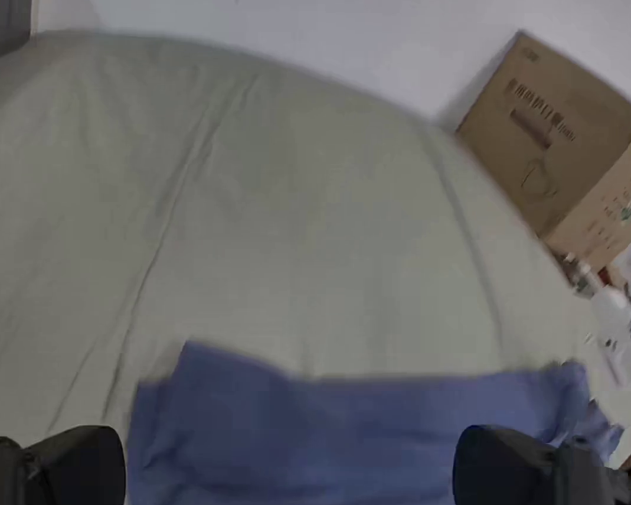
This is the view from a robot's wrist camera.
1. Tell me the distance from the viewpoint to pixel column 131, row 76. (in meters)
0.538
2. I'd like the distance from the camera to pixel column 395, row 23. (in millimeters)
902
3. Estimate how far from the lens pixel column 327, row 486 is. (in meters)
0.222
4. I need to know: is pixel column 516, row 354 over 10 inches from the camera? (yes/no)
Yes
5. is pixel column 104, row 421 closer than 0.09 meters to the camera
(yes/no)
No
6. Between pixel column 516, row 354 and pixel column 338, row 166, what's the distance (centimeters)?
42.2
